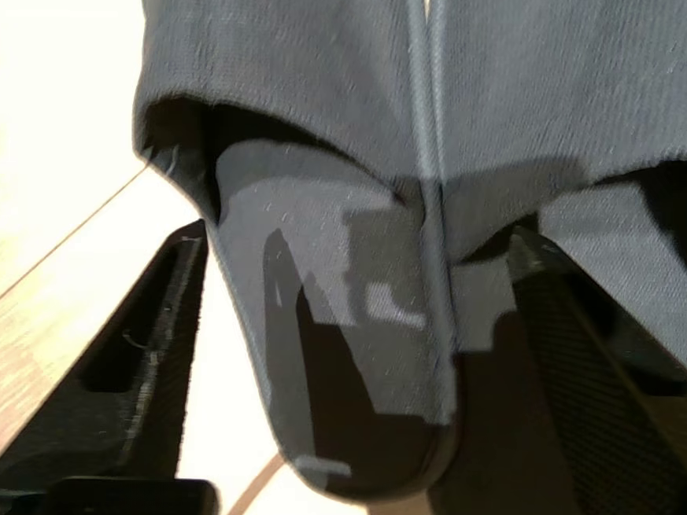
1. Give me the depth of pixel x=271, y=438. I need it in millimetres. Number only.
203
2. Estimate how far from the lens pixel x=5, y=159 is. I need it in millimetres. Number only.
220
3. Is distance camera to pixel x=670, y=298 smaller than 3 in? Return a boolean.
False
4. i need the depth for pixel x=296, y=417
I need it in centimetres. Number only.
16.7
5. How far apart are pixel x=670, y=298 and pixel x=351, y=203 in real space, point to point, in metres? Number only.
0.093
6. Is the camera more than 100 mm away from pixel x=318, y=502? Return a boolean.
True
